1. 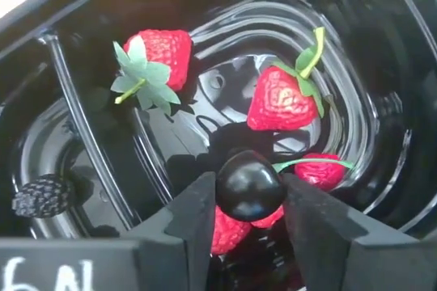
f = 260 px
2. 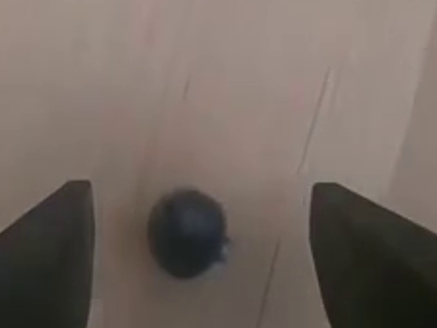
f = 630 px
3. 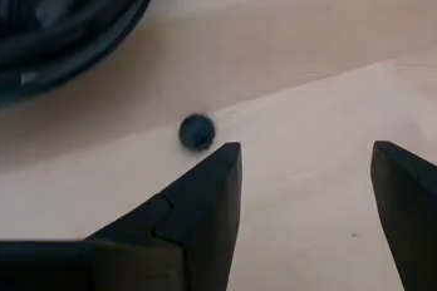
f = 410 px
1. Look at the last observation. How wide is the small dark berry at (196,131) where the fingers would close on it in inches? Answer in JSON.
{"answer_in": 0.6}
